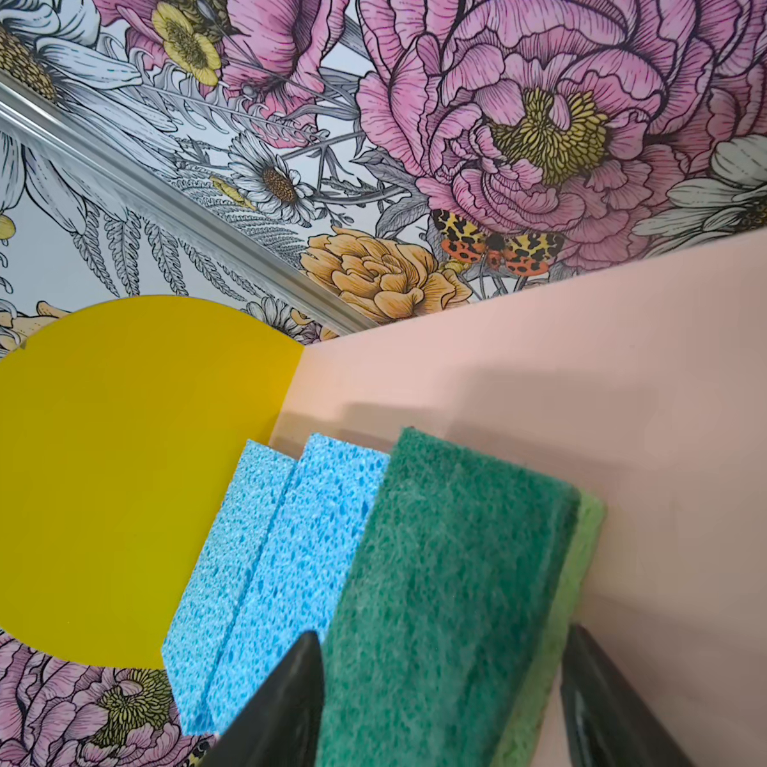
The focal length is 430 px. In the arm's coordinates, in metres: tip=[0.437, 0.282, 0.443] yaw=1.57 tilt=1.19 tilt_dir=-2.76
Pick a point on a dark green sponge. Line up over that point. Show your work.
Dark green sponge: at (434, 635)
Spot straight below the gripper: (462, 654)
Error right in the image ≈ -0.009 m
Error up in the image ≈ 0.004 m
Image right, in the arm's axes = (cos(yaw), sin(yaw)) = (cos(1.57), sin(1.57)) = (0.001, 1.000)
Image up, in the arm's axes = (-sin(yaw), cos(yaw)) = (-1.000, 0.001)
Move = error right × image right + error up × image up = -0.009 × (0.001, 1.000) + 0.004 × (-1.000, 0.001) = (-0.004, -0.009) m
Goal = tip + move = (0.437, 0.282) + (-0.004, -0.009) = (0.433, 0.273) m
Length of the move = √((-0.004)² + (-0.009)²) = 0.010 m
Lined up before the move (within 0.02 m)? 0.010 < 0.02, so yes
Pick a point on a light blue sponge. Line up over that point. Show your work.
Light blue sponge: at (212, 597)
Spot straight below the gripper: (462, 654)
Error right in the image ≈ -0.173 m
Error up in the image ≈ 0.035 m
Image right, in the arm's axes = (cos(yaw), sin(yaw)) = (cos(1.57), sin(1.57)) = (0.001, 1.000)
Image up, in the arm's axes = (-sin(yaw), cos(yaw)) = (-1.000, 0.001)
Move = error right × image right + error up × image up = -0.173 × (0.001, 1.000) + 0.035 × (-1.000, 0.001) = (-0.035, -0.173) m
Goal = tip + move = (0.437, 0.282) + (-0.035, -0.173) = (0.402, 0.109) m
Length of the move = √((-0.035)² + (-0.173)²) = 0.177 m
Lined up before the move (within 0.02 m)? 0.177 ≥ 0.02, so no
